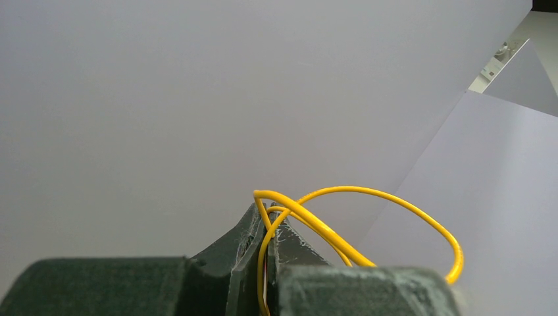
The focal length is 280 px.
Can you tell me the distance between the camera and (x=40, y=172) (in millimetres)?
422

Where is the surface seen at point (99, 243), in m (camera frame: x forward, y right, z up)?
(0.523, -0.343, -0.154)

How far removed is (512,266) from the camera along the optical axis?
0.70 meters

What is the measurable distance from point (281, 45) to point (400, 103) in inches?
15.72

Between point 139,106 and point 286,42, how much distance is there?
0.901 feet

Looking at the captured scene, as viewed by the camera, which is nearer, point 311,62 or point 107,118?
point 107,118

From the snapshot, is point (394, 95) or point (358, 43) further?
point (394, 95)

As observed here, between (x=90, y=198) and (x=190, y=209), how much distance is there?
177mm

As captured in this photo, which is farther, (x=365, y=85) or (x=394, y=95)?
(x=394, y=95)

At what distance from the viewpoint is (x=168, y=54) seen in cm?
42.8

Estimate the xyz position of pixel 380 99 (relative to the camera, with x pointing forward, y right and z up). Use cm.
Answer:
(70.2, 24.1, 15.3)

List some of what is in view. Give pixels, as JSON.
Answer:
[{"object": "cable", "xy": [395, 201]}]

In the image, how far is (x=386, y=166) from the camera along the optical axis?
0.86 meters

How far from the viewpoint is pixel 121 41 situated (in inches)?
15.42

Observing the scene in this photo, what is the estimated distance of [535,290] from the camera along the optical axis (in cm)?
65.7

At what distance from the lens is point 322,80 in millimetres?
589

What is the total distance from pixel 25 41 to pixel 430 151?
0.99 metres

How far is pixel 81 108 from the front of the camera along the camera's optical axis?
1.338 feet
